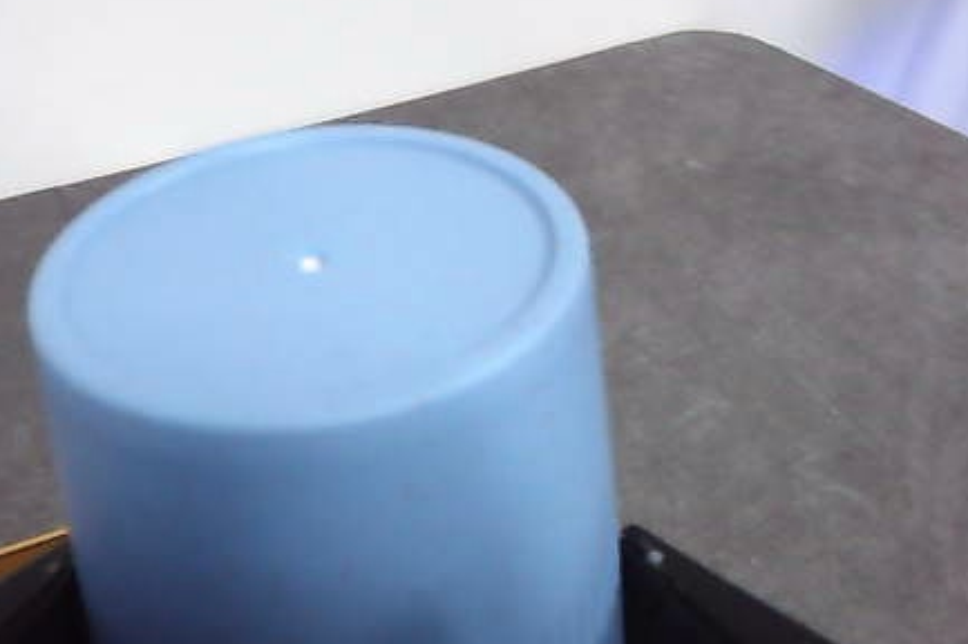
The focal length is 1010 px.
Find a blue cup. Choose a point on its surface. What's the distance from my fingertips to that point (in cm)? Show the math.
Where the fingertips would meet: at (355, 564), depth ≈ 13.3 cm
Blue cup: at (318, 341), depth ≈ 8.9 cm
Forward = object depth − fingertip depth = 8.9 − 13.3 = -4.4 cm
Right of the fingertips ≈ -0.3 cm
Down from the fingertips ≈ -2.9 cm
Distance = √(forward² + right² + down²) = √((-4.4)² + (-0.3)² + (-2.9)²) = 5.3 cm
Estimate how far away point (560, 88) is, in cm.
75.5
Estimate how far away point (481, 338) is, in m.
0.088
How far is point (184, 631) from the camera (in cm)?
9.4
